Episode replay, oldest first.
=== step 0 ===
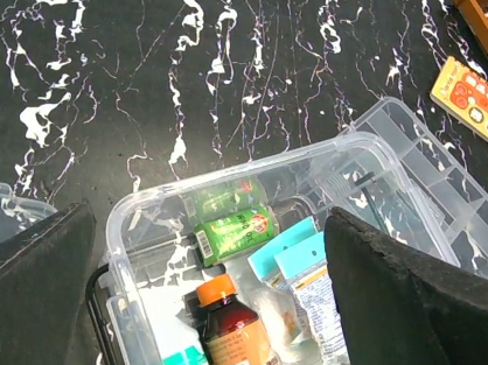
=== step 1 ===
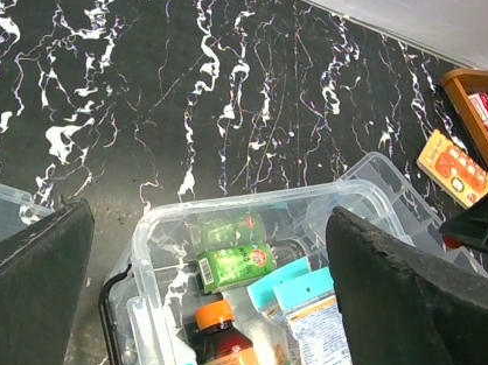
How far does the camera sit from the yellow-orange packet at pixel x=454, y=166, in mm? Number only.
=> 626
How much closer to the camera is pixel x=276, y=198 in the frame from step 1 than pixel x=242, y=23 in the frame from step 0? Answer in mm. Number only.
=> 169
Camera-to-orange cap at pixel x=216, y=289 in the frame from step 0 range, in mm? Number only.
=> 345
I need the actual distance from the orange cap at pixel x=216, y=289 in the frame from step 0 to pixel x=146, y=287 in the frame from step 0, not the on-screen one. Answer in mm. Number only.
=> 58
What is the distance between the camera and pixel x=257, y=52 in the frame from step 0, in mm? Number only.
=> 492
